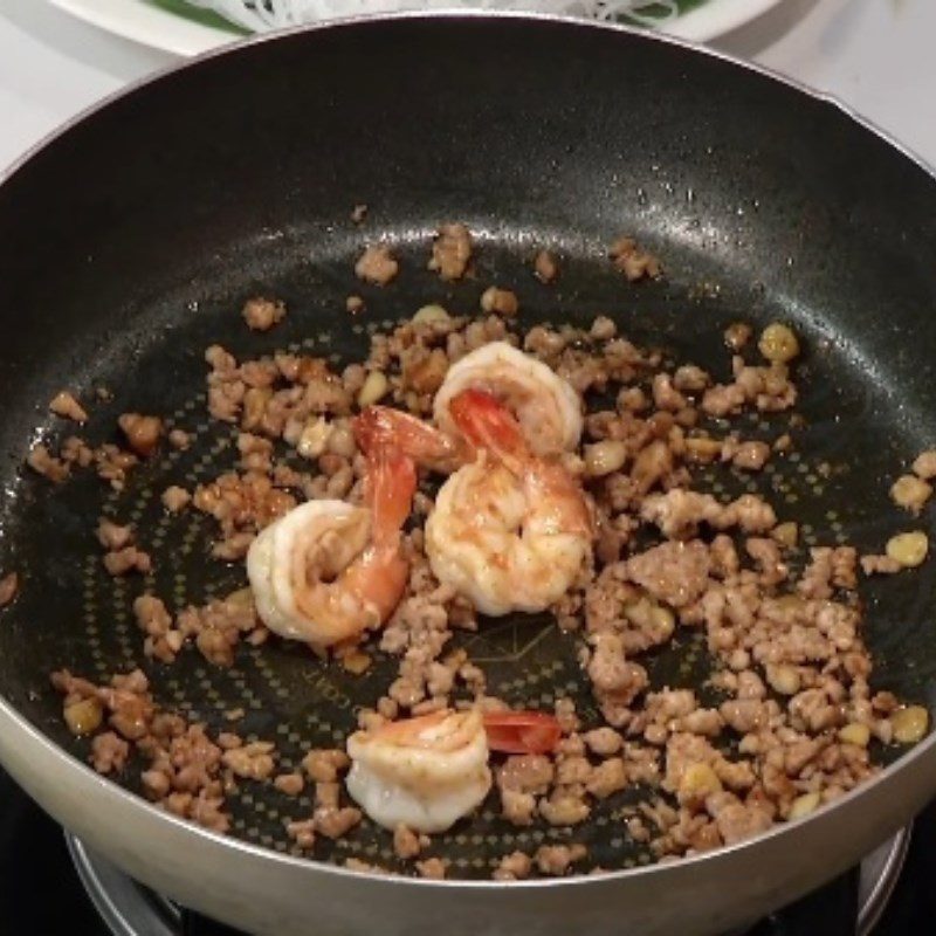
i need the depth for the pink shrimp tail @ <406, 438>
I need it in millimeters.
647 millimeters.
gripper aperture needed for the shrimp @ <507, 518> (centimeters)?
Close to 3.7 centimeters.
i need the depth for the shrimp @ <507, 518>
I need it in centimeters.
It's roughly 62.4 centimeters from the lens.
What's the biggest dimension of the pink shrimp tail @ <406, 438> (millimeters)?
About 28 millimeters.
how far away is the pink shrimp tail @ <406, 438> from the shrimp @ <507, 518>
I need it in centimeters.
Just about 3.8 centimeters.
